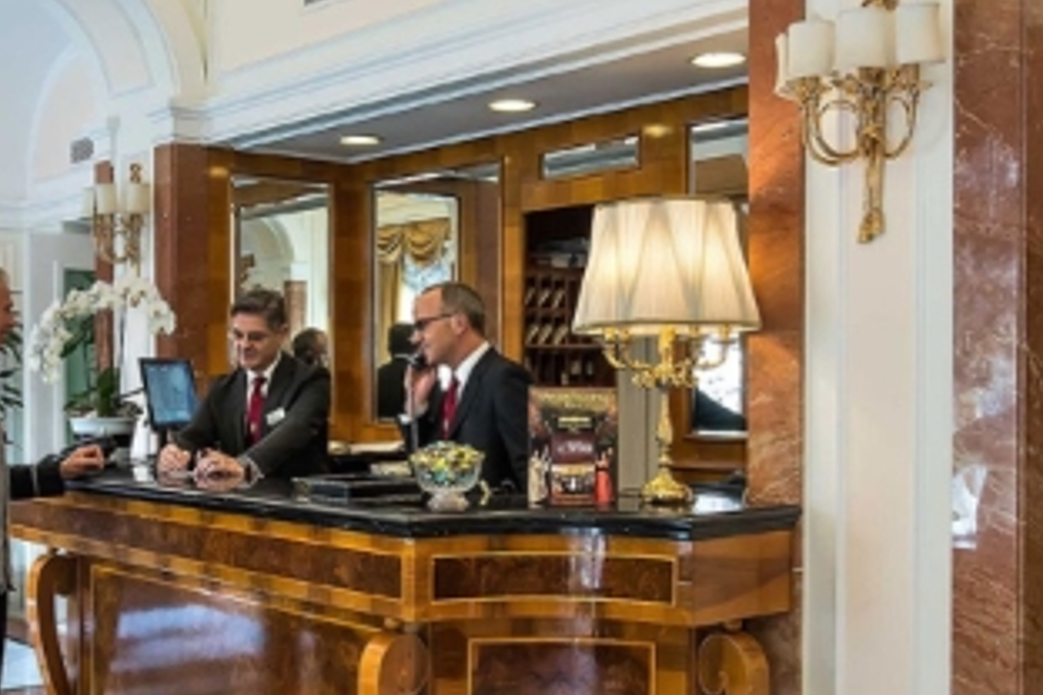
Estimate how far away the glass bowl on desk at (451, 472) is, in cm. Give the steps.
Endpoints: (409, 464), (483, 464)
Real span ≈ 18.3 cm
Apparent span = 483 - 409 = 74 px
Focal length ≈ 1400 px
Distance from the camera = focal length * real span / apparent span = 1400 * 18.3 / 74 = 346.2 cm
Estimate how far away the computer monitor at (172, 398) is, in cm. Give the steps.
Endpoints: (168, 357), (168, 431)
Real span ≈ 25.4 cm
Apparent span = 431 - 357 = 74 px
Distance from the camera = focal length * real span / apparent span = 1400 * 25.4 / 74 = 480.5 cm
